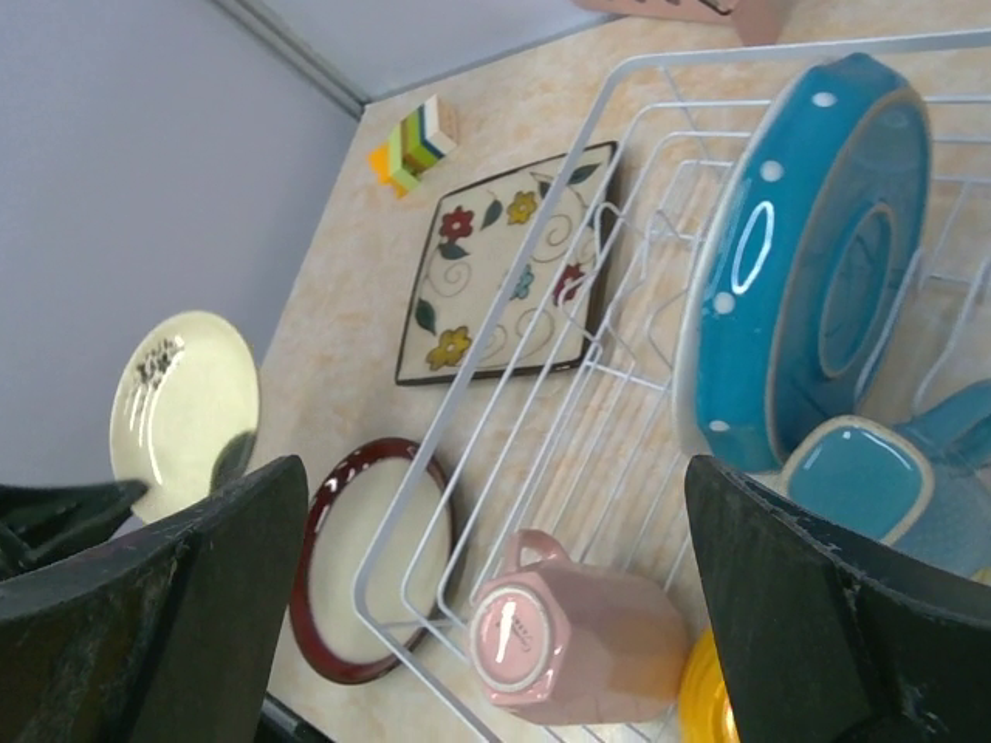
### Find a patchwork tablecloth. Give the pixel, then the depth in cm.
I don't see the patchwork tablecloth anywhere in the frame.

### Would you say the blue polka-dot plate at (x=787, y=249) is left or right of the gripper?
right

